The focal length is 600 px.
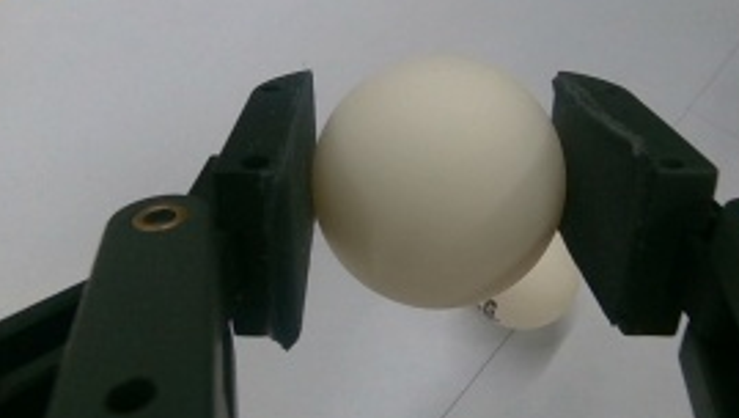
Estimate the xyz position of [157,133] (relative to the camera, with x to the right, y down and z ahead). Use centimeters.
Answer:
(-9.2, -3.3, 26.2)

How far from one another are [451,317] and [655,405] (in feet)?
0.249

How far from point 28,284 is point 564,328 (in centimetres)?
19.6

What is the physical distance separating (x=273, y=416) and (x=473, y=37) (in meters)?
0.210

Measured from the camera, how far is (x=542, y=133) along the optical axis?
10.3cm

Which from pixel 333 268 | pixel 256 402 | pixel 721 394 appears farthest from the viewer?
pixel 333 268

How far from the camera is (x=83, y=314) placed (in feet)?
0.207

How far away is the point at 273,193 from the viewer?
0.081 meters

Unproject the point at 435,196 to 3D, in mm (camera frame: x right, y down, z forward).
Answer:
(11, -2, 95)

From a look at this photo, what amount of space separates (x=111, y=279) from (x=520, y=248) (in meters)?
0.063

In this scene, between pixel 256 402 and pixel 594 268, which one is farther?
pixel 256 402

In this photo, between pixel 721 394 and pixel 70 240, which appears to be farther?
pixel 70 240

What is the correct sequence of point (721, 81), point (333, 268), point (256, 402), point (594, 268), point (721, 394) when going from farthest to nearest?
point (721, 81)
point (333, 268)
point (256, 402)
point (594, 268)
point (721, 394)

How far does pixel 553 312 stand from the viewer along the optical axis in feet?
0.646

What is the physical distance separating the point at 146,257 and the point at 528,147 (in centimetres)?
6.2

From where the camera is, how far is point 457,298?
101mm

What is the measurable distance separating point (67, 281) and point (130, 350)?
7.32 inches

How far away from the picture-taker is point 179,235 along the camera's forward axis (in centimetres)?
7.6

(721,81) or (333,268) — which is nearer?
(333,268)

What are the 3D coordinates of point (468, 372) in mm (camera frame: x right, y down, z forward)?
(35, 57, 210)

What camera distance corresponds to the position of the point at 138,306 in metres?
0.064

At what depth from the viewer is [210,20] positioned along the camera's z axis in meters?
0.304

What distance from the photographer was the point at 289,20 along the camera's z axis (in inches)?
12.09
